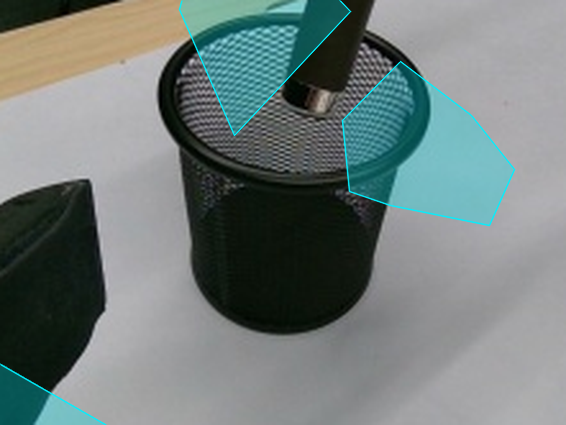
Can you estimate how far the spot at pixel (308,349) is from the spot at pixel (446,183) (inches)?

Roughly 4.9 inches

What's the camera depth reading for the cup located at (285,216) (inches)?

Roughly 7.1 inches

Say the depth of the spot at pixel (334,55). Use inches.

Roughly 6.0 inches

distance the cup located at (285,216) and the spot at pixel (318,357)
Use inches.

Roughly 3.1 inches

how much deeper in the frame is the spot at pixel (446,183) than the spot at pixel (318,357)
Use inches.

Roughly 2.6 inches

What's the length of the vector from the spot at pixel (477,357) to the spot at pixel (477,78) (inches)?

Roughly 7.9 inches

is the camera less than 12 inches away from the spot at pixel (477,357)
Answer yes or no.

Yes

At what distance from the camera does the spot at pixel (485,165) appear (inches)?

Roughly 12.1 inches

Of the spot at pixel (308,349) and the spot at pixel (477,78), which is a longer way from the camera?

The spot at pixel (477,78)

